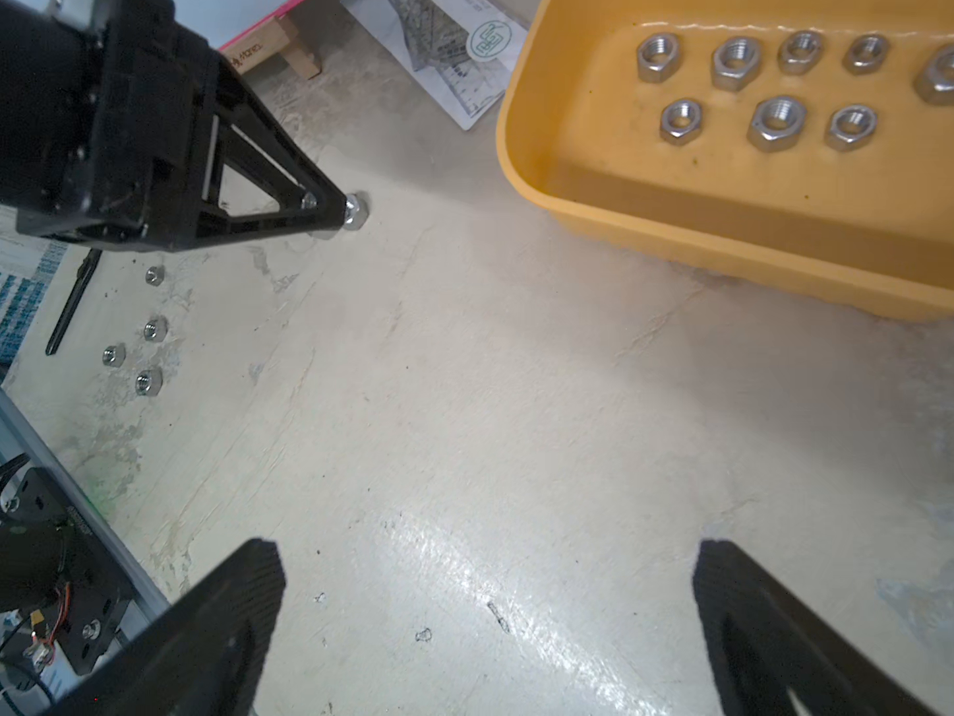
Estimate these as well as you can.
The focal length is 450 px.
Question: how far to the printed paper sheet at (x=445, y=60) from the fingertips
Answer: 13.9 in

Question: Required end-effector translation to the box at (x=718, y=247)?
Answer: 3.7 in right, 1.1 in up, 4.6 in forward

